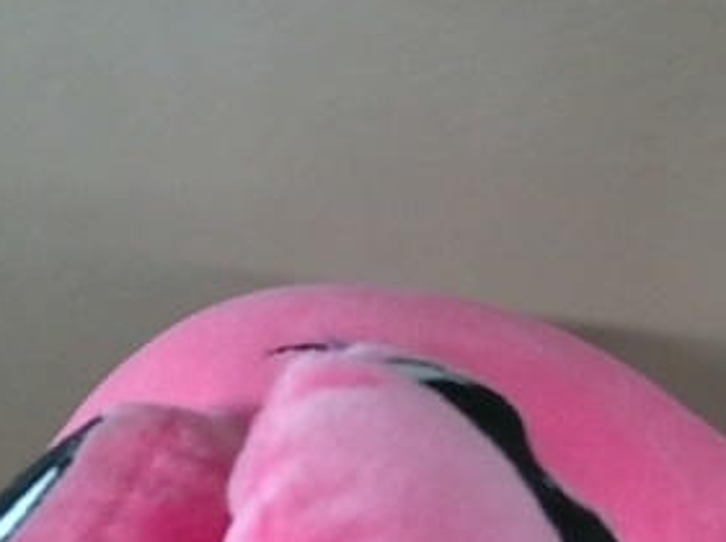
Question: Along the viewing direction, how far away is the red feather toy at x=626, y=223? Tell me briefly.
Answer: The camera can't see the red feather toy from here.

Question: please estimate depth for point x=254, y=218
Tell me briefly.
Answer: The camera is separated from point x=254, y=218 by 31.2 cm.

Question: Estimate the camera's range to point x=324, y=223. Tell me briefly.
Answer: In this image, the depth of point x=324, y=223 is roughly 30.6 cm.

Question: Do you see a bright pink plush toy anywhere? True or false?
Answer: True

